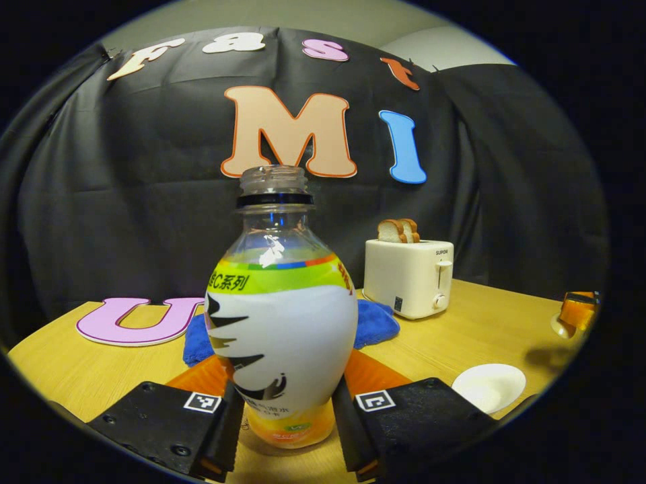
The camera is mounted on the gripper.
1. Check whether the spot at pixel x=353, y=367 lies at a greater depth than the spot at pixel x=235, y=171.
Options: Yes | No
No
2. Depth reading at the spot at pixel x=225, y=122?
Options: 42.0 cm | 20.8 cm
42.0 cm
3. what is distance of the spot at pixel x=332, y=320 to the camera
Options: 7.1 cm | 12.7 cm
7.1 cm
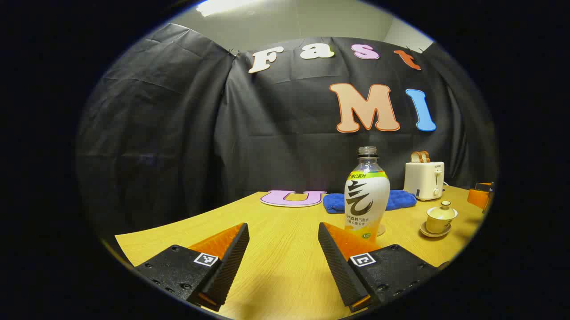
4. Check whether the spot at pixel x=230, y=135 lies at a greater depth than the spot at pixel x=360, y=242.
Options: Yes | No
Yes
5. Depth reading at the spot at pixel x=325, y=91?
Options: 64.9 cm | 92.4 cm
64.9 cm
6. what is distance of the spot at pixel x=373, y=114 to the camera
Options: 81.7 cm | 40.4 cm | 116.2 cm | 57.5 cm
57.5 cm
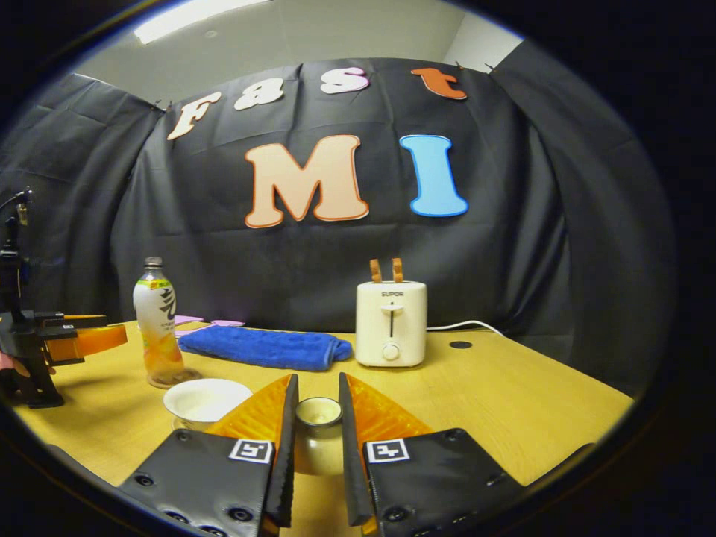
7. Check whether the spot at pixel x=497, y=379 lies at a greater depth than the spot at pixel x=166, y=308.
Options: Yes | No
Yes
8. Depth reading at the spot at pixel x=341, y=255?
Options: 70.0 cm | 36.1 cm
70.0 cm
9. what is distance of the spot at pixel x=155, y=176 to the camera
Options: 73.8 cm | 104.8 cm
73.8 cm
